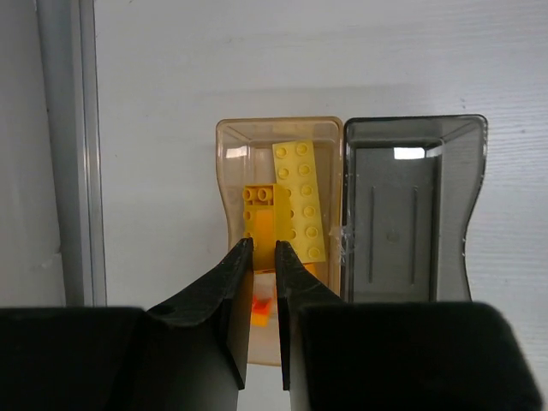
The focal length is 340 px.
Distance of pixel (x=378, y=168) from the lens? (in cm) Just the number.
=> 26.1
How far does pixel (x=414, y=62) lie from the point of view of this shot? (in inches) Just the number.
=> 9.9
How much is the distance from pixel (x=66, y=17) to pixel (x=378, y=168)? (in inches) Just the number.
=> 15.1
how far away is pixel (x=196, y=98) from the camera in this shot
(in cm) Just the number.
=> 28.5
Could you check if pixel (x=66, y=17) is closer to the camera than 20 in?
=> Yes
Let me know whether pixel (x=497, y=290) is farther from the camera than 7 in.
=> Yes
